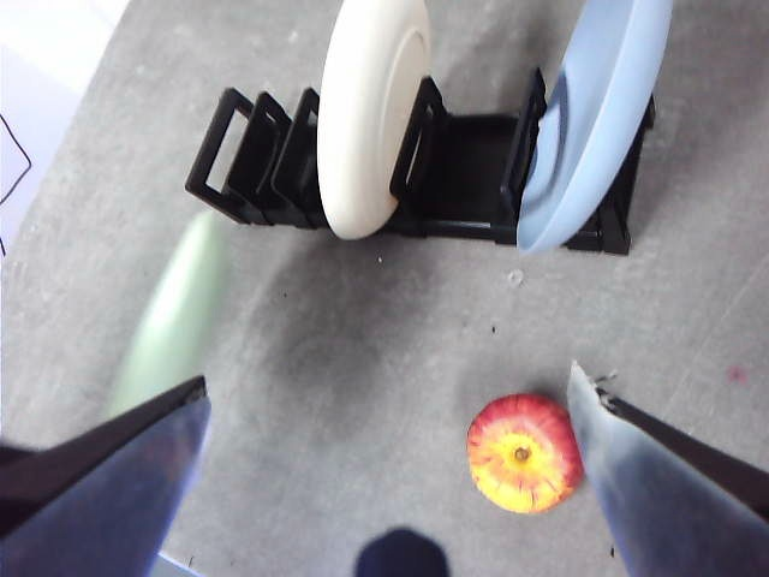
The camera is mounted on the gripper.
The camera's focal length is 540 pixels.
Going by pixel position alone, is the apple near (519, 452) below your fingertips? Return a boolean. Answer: True
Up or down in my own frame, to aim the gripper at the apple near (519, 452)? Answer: Down
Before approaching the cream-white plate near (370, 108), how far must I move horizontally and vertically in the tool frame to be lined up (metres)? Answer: Left: 0.014 metres, up: 0.053 metres
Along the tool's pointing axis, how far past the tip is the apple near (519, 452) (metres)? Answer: 0.147 metres
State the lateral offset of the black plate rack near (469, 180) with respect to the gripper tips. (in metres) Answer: Right: 0.064 metres
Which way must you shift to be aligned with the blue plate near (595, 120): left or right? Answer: Right
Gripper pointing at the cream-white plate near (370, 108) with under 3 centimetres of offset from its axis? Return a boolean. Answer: False
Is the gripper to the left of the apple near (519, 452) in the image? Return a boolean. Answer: True
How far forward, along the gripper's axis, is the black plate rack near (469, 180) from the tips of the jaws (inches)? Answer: 13.5 inches
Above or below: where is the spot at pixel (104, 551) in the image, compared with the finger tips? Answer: Below
